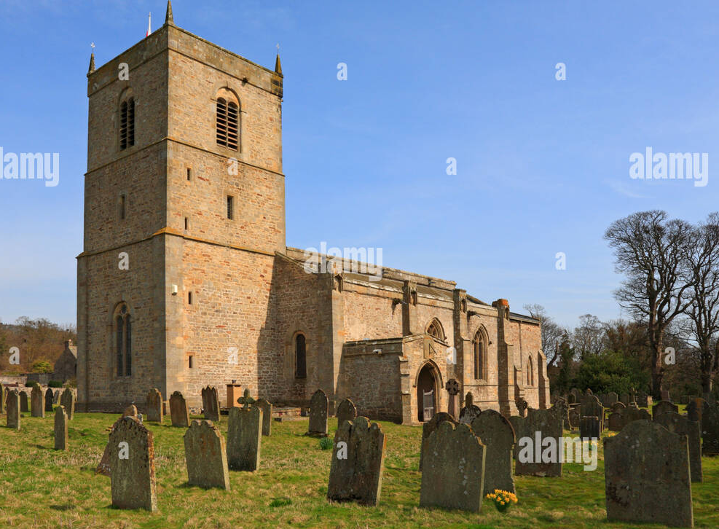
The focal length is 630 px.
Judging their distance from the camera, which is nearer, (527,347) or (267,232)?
(267,232)

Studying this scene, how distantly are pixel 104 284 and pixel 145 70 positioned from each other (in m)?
9.59

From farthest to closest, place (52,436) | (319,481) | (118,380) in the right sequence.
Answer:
(118,380) > (52,436) > (319,481)

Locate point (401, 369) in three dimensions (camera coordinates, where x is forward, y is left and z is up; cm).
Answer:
(2473, -167, -418)

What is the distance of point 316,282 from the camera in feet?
91.5

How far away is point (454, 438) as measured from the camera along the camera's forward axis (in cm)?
846

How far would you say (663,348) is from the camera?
40875 mm

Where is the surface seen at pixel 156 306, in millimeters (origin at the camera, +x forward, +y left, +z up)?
(24679, 8066, -1670)

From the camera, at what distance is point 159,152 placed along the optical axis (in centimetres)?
2632

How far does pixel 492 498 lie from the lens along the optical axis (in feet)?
28.1

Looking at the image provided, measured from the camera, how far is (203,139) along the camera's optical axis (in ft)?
91.1

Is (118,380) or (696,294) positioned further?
(696,294)

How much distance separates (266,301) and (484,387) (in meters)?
14.5

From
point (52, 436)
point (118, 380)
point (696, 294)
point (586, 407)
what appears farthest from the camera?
point (696, 294)

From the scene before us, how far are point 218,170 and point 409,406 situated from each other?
13.3 metres

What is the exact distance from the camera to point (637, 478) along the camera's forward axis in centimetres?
769

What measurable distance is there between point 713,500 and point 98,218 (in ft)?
86.0

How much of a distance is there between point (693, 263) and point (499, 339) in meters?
13.0

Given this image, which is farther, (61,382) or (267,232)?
(61,382)

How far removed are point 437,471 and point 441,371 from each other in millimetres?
18982

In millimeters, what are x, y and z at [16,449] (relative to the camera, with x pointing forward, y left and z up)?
(12836, 7230, -3902)

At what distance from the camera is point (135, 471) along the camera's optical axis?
786cm

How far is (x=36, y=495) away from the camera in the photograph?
833 cm
